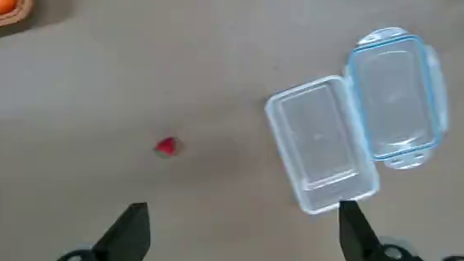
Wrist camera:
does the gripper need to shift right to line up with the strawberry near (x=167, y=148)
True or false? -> false
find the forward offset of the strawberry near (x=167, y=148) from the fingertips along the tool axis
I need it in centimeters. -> 39.0 cm
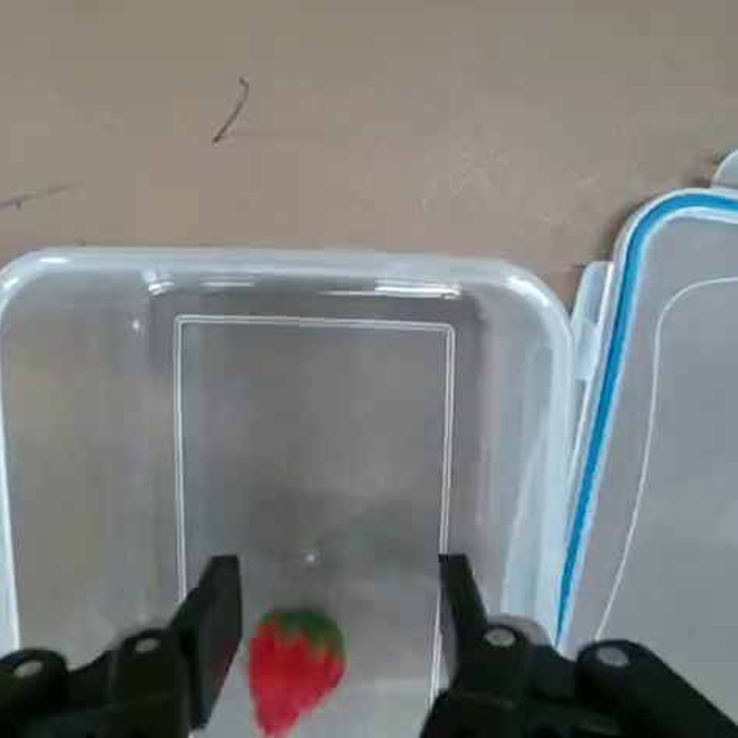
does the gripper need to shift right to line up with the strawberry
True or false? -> false
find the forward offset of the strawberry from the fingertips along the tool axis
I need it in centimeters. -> 2.3 cm
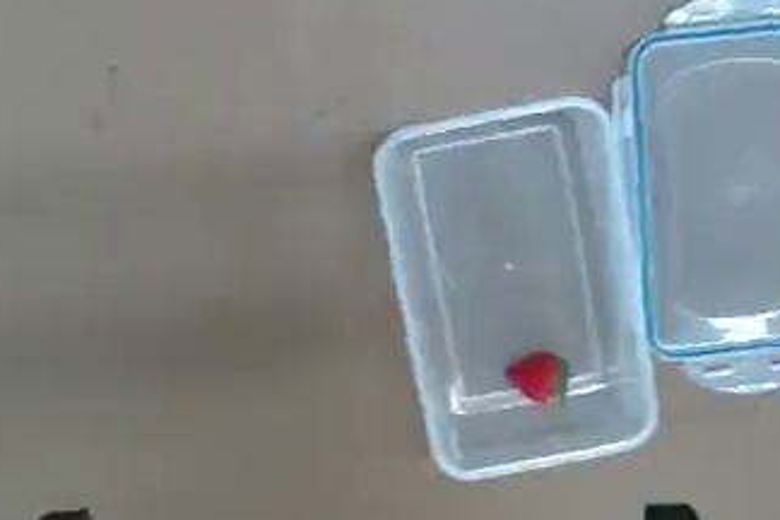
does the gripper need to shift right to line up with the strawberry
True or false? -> true
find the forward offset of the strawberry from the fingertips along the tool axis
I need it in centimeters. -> 40.4 cm
